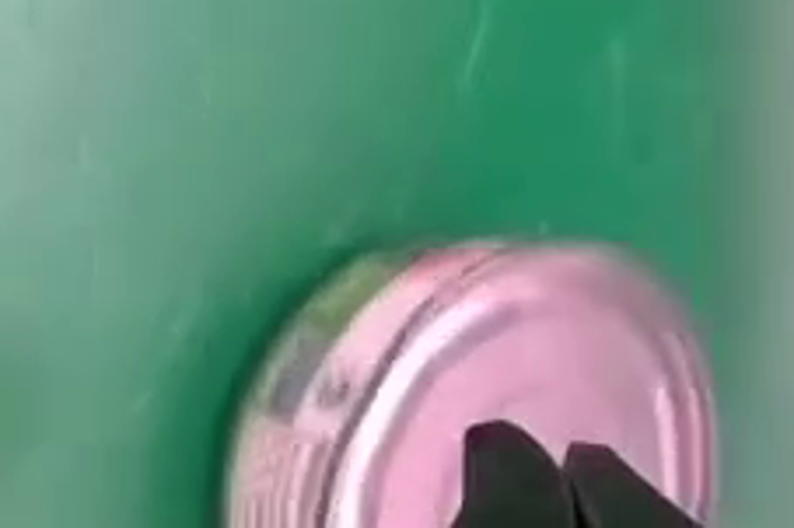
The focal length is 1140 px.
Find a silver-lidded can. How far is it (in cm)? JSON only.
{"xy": [459, 337], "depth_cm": 15.5}
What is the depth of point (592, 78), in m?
0.22
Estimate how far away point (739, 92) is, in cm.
25.1
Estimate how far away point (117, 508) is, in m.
0.16
